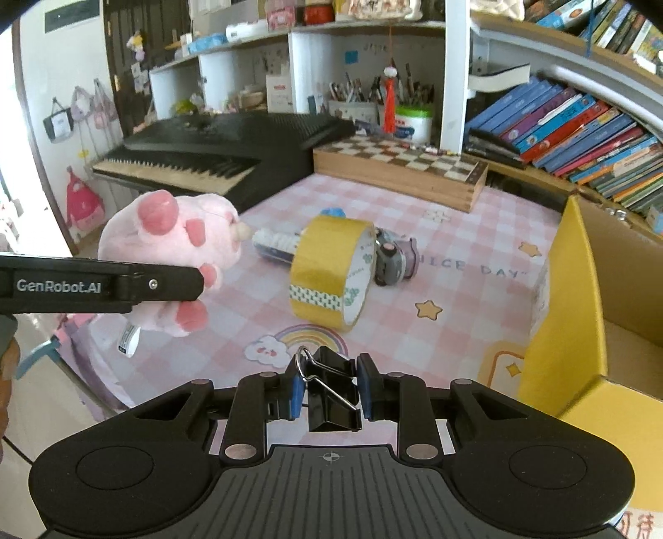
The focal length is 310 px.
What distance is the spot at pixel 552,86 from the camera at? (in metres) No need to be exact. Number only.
0.38
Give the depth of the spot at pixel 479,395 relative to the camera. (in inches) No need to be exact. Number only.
3
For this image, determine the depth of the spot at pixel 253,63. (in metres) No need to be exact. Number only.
0.91
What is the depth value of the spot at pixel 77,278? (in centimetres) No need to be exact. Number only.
8
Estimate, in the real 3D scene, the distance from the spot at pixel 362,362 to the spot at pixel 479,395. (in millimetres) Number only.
47
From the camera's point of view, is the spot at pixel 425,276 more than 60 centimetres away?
Nope
